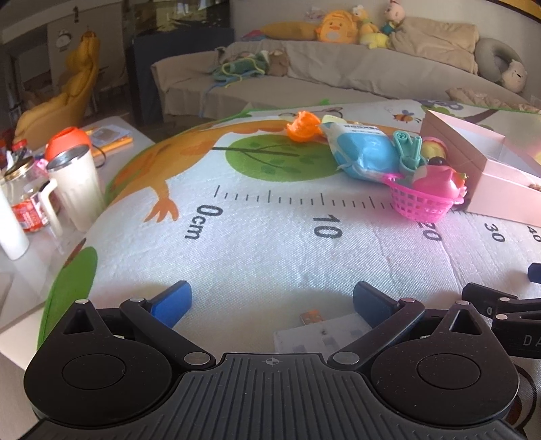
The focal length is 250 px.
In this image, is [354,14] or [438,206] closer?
[438,206]

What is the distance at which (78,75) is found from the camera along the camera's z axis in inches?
48.49

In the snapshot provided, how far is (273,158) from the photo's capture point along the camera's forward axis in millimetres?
301

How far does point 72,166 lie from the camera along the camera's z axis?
0.954 ft

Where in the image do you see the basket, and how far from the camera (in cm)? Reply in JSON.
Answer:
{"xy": [419, 203], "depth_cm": 18.1}

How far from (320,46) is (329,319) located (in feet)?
5.282

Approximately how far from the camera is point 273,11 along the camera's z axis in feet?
5.029

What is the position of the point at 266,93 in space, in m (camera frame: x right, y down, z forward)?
(-0.023, -0.603, 1.065)

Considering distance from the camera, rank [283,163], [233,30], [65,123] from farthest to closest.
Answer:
[233,30] > [65,123] > [283,163]

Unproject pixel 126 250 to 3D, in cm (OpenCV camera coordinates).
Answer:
(-11.4, 2.2, 17.6)

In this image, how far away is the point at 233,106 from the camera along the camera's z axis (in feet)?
3.616

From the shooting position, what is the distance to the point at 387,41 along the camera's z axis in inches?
37.88

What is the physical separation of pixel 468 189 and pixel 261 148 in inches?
10.31

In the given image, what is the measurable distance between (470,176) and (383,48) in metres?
1.235

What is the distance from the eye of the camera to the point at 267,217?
0.698 feet

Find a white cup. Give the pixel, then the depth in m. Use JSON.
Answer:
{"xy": [76, 190], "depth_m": 0.312}

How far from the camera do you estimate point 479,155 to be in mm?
190

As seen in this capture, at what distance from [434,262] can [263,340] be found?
0.478 ft

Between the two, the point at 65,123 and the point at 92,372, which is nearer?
the point at 92,372

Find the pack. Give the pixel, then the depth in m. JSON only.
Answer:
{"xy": [363, 154], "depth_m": 0.236}

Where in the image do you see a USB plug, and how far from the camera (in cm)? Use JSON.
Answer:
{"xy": [311, 317], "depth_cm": 14.0}
